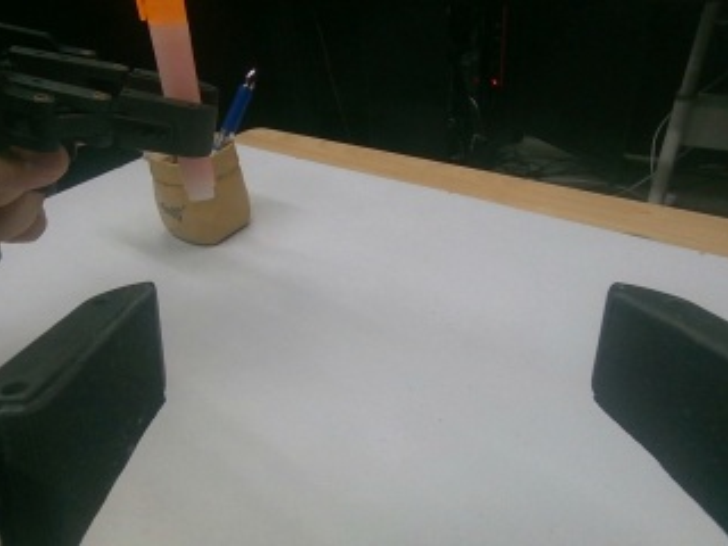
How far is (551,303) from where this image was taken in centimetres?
32.7

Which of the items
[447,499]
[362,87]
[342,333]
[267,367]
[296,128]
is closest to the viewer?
[447,499]

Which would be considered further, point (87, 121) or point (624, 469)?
point (624, 469)

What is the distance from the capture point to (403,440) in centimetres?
24.8

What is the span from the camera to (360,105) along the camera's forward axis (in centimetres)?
164.4

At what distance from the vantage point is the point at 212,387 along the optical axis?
0.283 metres

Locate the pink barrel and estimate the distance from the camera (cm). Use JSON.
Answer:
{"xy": [183, 92], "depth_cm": 20.8}

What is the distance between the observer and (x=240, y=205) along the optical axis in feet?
1.393

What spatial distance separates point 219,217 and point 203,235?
2.1cm

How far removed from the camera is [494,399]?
26.6 cm

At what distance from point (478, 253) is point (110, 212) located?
0.370m

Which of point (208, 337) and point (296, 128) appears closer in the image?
point (208, 337)

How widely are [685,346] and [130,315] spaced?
0.089 metres

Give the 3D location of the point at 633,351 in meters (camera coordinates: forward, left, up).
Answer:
(0.091, -0.047, -0.014)

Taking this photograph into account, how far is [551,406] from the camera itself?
26.1 centimetres

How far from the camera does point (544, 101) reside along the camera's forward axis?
1929mm

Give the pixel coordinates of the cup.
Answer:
(201,205)

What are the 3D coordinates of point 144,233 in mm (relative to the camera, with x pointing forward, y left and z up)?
(449, 207, 38)

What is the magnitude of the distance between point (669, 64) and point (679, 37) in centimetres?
7.5
